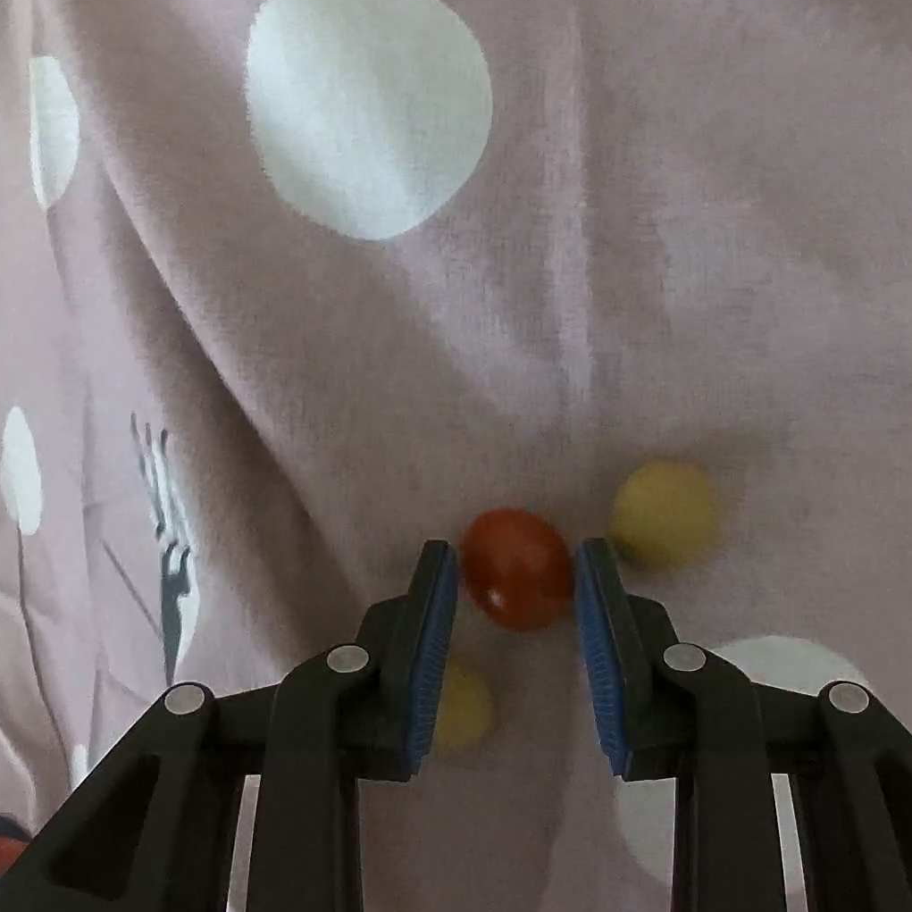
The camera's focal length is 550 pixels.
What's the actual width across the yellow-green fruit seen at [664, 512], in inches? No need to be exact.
1 in
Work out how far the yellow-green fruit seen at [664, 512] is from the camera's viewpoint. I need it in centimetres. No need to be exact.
11 cm
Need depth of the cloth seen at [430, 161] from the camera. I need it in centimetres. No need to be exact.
11 cm
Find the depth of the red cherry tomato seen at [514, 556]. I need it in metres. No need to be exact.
0.11 m
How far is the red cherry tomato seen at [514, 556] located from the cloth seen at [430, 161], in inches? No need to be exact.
3 in
